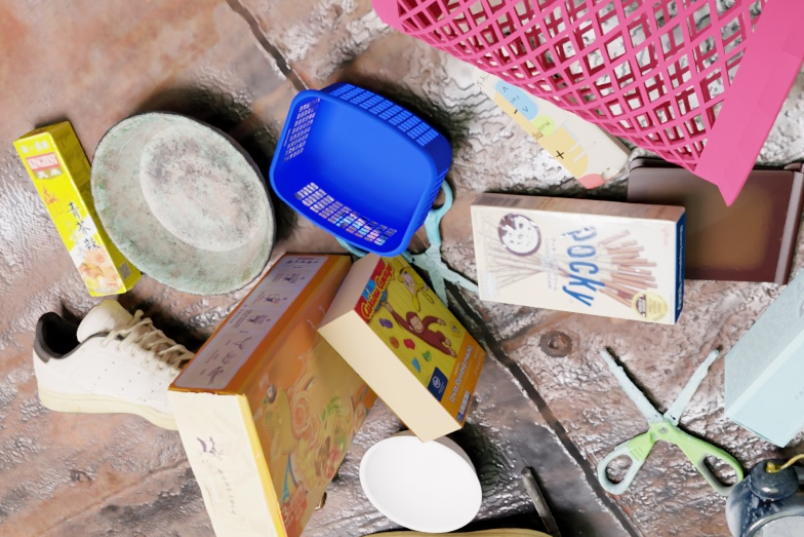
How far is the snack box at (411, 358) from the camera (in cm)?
72.7
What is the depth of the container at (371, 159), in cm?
66.8
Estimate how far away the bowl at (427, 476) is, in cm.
83.7
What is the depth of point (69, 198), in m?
0.779
